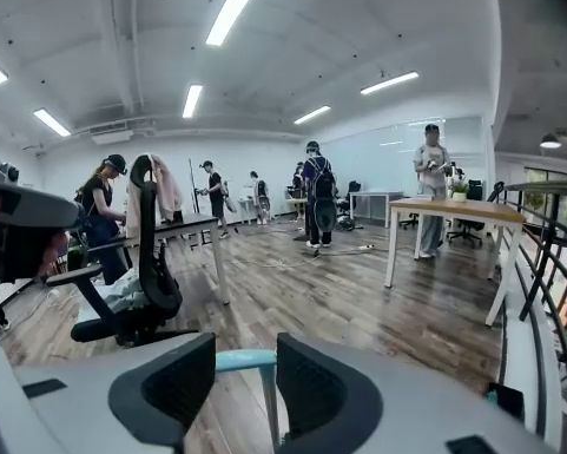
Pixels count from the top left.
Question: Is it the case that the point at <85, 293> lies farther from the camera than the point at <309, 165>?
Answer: No

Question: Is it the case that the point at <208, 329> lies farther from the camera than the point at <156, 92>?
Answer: No

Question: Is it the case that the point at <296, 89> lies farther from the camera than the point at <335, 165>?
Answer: No

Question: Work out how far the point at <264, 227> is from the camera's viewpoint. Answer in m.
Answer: Approximately 4.83 m

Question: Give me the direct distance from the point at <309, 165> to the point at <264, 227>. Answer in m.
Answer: Approximately 2.56 m

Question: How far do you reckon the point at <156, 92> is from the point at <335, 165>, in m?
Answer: Approximately 5.28 m

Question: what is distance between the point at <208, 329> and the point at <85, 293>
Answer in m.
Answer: Approximately 0.88 m

